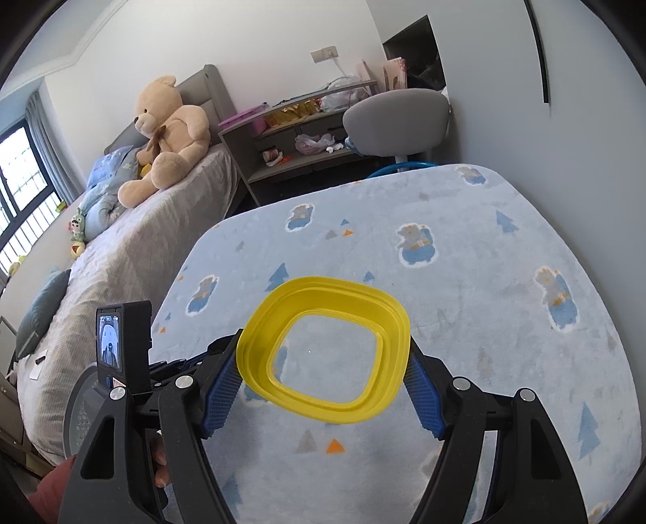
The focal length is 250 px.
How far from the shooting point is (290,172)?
1.46 m

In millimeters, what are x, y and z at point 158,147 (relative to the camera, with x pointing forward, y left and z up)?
(1212, 1086, 804)

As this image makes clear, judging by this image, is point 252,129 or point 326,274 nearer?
point 326,274

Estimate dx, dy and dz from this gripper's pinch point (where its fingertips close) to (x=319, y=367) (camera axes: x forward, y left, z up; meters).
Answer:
(0.109, 0.005, -0.063)

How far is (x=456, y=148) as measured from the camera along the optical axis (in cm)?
69.5

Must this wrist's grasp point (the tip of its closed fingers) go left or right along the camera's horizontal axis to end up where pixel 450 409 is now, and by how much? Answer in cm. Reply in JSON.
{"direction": "right", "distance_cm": 3.9}

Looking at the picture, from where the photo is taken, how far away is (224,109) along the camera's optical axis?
1.41m

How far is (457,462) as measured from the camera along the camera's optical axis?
40 millimetres

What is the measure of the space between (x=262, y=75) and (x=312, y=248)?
1690mm

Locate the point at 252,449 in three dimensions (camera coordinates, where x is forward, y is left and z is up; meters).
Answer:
(0.188, 0.069, -0.176)

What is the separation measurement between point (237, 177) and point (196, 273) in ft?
3.85

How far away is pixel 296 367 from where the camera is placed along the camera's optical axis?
0.25 m

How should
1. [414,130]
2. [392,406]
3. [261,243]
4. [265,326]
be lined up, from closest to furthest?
[265,326] < [392,406] < [261,243] < [414,130]

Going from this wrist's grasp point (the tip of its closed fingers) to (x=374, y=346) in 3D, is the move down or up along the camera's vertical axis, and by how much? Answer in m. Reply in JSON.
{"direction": "down", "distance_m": 0.040}

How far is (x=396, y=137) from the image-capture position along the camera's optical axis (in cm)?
68.6

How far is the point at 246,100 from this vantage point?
1.46 m

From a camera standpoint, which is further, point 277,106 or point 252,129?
point 252,129

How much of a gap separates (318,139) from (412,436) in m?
1.37

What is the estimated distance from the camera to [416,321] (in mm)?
240

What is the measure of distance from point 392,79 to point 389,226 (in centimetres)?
138.4

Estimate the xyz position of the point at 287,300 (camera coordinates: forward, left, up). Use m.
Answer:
(0.122, 0.018, -0.015)

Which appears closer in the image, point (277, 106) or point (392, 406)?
point (392, 406)

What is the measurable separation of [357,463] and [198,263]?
0.46 metres

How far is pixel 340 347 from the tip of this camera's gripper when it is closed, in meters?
0.13

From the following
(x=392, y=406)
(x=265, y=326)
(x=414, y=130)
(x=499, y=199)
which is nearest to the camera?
(x=265, y=326)

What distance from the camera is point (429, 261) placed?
11.38 inches

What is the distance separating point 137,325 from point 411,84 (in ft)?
4.99
